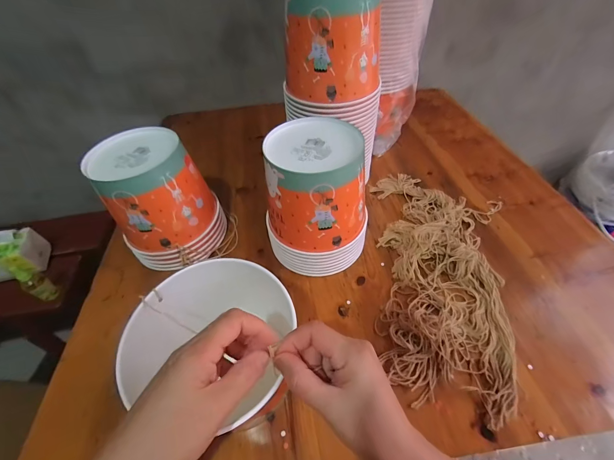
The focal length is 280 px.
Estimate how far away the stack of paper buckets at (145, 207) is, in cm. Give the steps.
Endpoints: (119, 132), (199, 261)
Real span ≈ 24.2 cm
Span in pixels = √((199 − 119)² + (261 − 132)²) = 152 px
Depth = focal length × real span / span in pixels = 280 × 24.2 / 152 = 44.6 cm
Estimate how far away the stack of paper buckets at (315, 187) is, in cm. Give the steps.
Endpoints: (312, 117), (319, 276)
Real span ≈ 24.1 cm
Span in pixels = √((319 − 312)² + (276 − 117)²) = 159 px
Depth = focal length × real span / span in pixels = 280 × 24.1 / 159 = 42.4 cm
